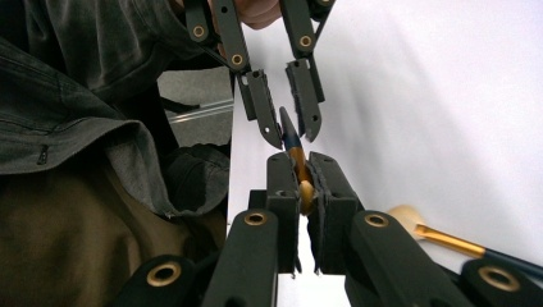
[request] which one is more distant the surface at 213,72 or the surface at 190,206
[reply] The surface at 213,72.
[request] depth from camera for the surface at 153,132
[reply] Approx. 469mm.
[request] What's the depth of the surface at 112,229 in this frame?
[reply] Approx. 278mm.
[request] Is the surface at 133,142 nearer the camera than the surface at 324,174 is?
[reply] No.
